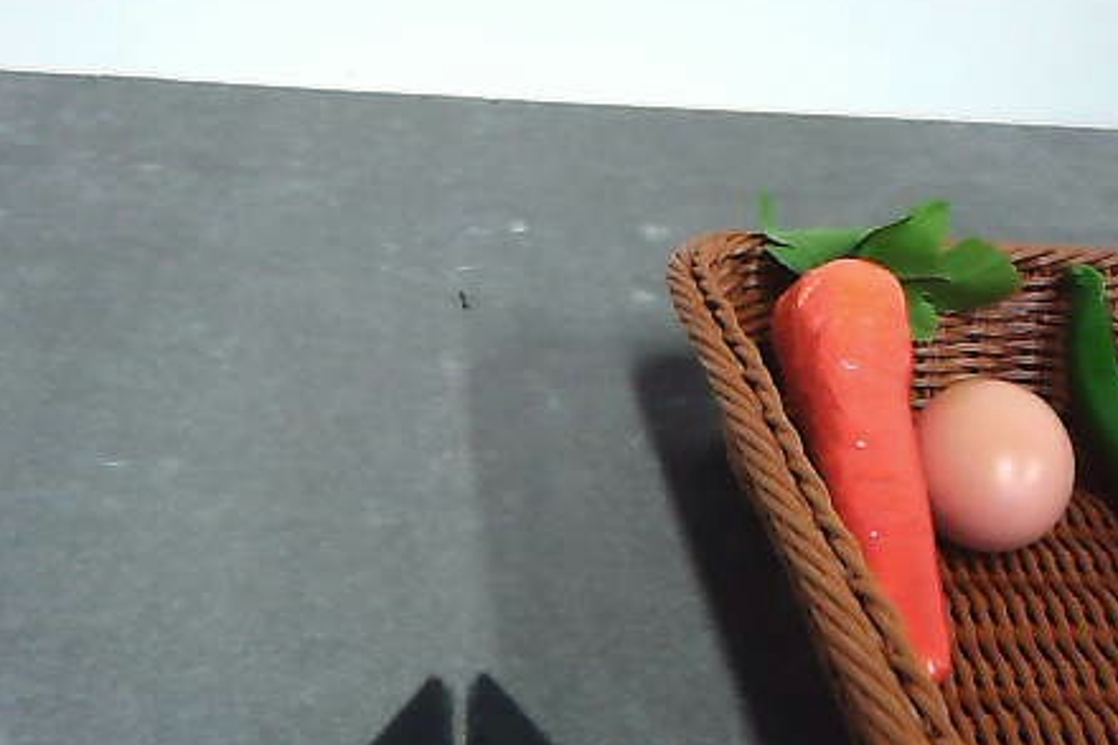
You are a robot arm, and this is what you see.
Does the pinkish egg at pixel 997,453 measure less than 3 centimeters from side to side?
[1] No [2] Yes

[1] No

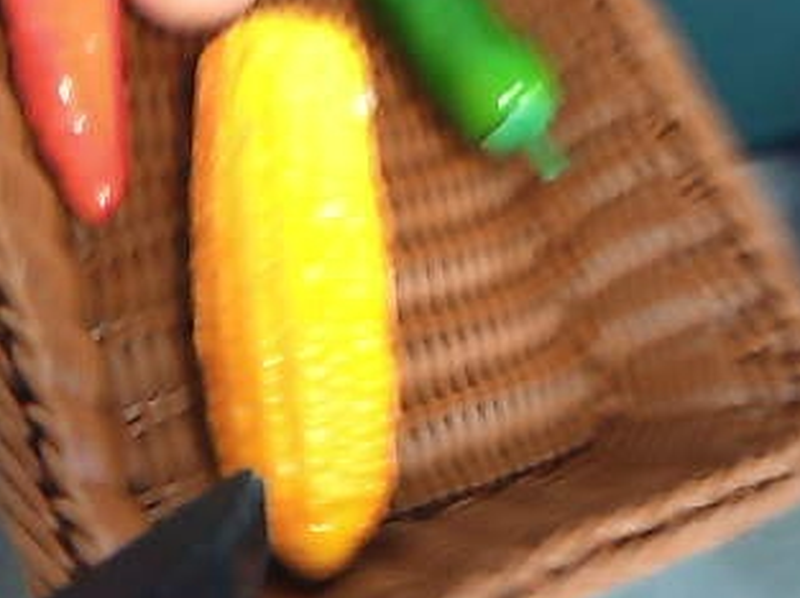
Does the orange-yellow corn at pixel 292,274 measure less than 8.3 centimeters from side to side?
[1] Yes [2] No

[1] Yes

